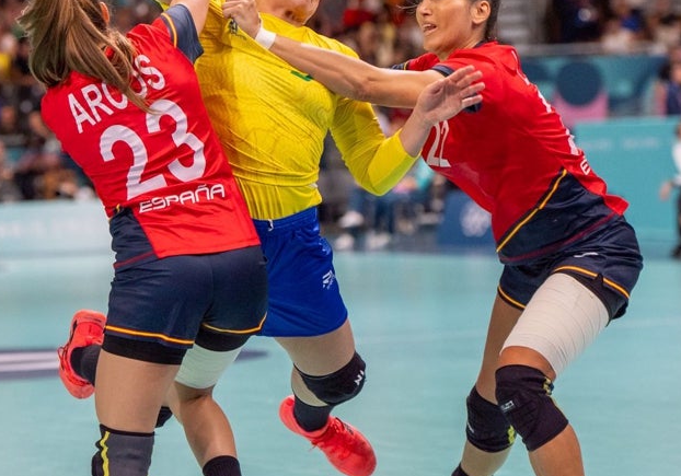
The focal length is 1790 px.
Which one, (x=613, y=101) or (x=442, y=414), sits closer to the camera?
(x=442, y=414)

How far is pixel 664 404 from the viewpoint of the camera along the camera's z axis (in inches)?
386

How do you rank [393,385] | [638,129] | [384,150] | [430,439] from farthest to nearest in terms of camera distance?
[638,129], [393,385], [430,439], [384,150]

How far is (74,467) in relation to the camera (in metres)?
8.27

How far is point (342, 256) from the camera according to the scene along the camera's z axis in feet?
71.5

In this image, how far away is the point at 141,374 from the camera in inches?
195

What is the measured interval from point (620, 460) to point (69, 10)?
4.14 metres

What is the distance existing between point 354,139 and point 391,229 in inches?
681

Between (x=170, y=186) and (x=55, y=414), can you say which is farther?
(x=55, y=414)

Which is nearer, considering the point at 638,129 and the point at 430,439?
the point at 430,439

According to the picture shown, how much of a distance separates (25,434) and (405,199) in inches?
575

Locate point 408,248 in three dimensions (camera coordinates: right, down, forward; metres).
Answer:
(0.86, 0.14, 22.60)

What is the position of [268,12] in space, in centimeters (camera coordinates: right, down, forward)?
(-25, -78, 615)

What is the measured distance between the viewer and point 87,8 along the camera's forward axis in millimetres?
4952

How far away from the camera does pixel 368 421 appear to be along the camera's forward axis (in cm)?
938

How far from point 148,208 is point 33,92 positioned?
19504 millimetres

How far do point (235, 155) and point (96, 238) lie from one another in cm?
1769

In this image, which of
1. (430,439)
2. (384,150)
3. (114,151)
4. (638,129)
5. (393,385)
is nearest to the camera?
(114,151)

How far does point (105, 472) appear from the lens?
490 cm

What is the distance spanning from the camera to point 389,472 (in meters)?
7.96

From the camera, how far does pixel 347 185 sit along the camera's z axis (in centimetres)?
2392

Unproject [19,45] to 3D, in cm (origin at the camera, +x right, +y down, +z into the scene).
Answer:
(-465, -279, 2570)

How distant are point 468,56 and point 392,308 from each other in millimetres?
9950
